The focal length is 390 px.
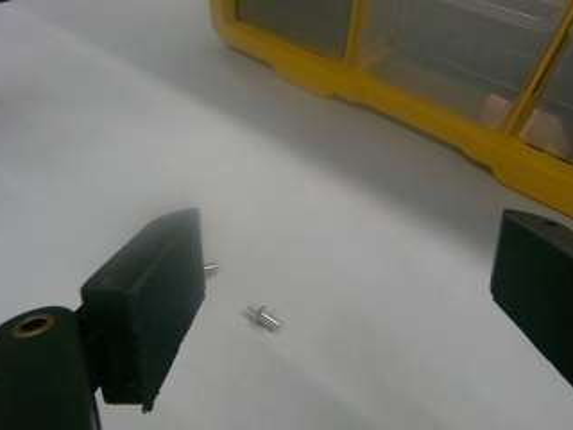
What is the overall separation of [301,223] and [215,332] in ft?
0.251

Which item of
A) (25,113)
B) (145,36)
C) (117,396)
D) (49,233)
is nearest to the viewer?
(117,396)

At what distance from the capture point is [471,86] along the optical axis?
23.3cm

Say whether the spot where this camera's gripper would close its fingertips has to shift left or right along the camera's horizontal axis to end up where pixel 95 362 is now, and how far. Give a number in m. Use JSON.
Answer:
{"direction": "left", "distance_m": 0.048}

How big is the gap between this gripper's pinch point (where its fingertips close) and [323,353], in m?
0.081

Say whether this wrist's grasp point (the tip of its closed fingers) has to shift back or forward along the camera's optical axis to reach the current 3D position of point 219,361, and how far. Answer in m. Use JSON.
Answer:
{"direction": "forward", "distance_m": 0.057}

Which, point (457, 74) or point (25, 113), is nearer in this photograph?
point (457, 74)

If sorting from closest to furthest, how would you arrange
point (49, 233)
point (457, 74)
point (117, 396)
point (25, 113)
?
1. point (117, 396)
2. point (49, 233)
3. point (457, 74)
4. point (25, 113)

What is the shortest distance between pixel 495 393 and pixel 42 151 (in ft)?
0.939

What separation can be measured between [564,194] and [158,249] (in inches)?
9.35

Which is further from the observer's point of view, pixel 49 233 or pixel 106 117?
pixel 106 117

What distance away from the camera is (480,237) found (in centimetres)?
21.6

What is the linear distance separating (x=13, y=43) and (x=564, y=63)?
41.1cm

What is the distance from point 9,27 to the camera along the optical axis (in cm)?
36.3

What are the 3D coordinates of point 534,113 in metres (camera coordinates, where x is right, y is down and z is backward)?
(0.147, -0.060, -0.220)

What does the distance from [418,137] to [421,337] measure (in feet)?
0.502

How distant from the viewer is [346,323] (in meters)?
0.181

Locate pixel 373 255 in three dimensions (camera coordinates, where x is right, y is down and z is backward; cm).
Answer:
(4.7, 2.2, -20.7)

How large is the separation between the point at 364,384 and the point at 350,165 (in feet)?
0.454

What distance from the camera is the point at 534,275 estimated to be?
8.1 centimetres

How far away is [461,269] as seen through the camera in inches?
7.93

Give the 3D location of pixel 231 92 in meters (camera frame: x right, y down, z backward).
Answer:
(-0.042, -0.096, -0.307)

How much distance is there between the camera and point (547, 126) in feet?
0.720

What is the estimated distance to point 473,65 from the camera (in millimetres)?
224

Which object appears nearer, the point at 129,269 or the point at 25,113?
the point at 129,269

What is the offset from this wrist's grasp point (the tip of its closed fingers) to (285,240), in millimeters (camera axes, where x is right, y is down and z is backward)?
(-16, 8, -101)

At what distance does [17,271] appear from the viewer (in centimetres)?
19.6
